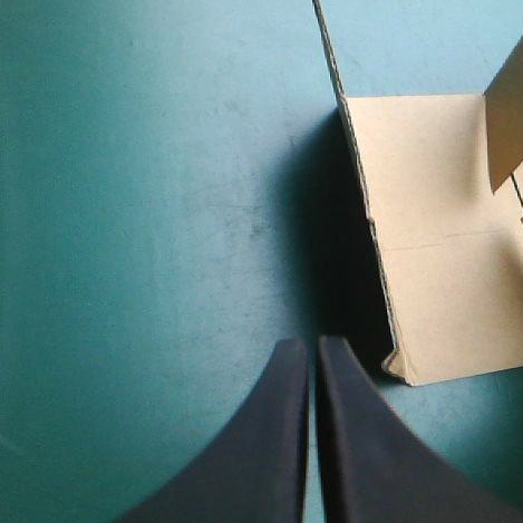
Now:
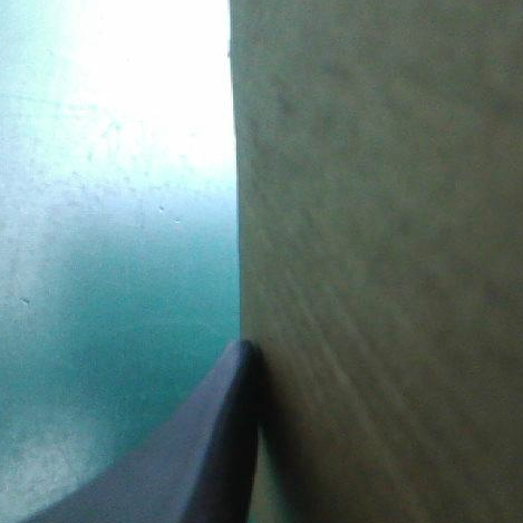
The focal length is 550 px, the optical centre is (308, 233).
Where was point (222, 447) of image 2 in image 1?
on the gripper
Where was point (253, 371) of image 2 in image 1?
on the gripper
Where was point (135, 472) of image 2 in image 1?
on the gripper
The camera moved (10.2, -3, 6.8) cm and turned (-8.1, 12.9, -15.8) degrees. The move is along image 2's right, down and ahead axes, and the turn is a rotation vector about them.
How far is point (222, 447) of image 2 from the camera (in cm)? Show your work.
Same point in image 1: it moves with the camera, so can't triangulate
Depth ~ 7.9 cm
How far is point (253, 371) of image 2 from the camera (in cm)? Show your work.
Same point in image 1: it moves with the camera, so can't triangulate
Depth ~ 10.5 cm
